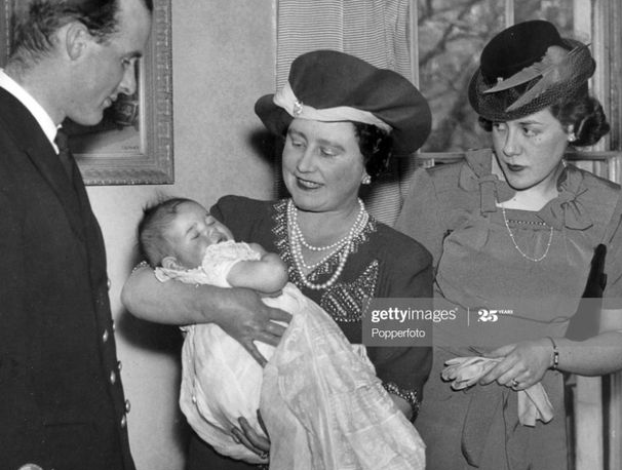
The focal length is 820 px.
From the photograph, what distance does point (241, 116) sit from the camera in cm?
256

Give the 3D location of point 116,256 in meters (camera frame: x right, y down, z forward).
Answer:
(-0.58, 0.06, 2.46)

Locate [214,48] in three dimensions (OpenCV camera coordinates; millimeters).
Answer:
(-298, -573, 2512)

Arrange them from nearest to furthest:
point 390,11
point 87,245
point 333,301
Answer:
1. point 87,245
2. point 333,301
3. point 390,11

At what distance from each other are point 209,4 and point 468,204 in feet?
3.64

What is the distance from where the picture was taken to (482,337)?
6.02ft

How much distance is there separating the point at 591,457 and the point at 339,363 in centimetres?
186

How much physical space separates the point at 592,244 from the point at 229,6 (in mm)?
1320

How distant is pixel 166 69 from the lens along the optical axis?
243cm

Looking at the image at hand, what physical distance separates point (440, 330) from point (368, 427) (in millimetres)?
473

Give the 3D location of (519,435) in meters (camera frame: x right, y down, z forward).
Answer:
(0.46, 0.44, 1.83)

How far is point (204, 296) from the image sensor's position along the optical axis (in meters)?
1.50

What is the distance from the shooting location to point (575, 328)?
6.09ft

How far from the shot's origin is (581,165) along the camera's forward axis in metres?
2.91

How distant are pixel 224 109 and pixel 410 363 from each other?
1219 millimetres

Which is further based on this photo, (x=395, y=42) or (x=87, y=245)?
(x=395, y=42)

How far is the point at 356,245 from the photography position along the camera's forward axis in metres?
1.67

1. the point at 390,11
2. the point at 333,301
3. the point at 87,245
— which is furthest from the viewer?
the point at 390,11

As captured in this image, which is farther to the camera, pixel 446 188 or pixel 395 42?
pixel 395 42

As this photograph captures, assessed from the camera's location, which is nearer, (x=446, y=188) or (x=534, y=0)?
(x=446, y=188)

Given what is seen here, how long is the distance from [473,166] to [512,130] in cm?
14

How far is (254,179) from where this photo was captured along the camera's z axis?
261 cm

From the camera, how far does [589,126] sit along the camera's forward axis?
183cm
